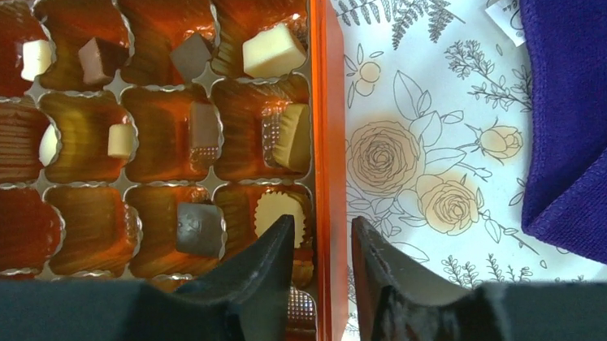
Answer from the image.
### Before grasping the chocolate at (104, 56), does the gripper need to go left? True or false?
True.

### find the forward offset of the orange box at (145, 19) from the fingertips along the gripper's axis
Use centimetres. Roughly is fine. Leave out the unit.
8

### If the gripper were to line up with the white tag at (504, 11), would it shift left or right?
right

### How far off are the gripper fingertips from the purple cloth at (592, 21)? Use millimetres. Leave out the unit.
139

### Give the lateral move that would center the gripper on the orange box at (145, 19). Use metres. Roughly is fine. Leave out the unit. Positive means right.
-0.08

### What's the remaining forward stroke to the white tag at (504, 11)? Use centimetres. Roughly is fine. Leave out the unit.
8

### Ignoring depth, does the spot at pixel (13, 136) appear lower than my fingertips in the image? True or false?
False.

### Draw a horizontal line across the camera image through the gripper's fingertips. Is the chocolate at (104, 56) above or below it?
Above.

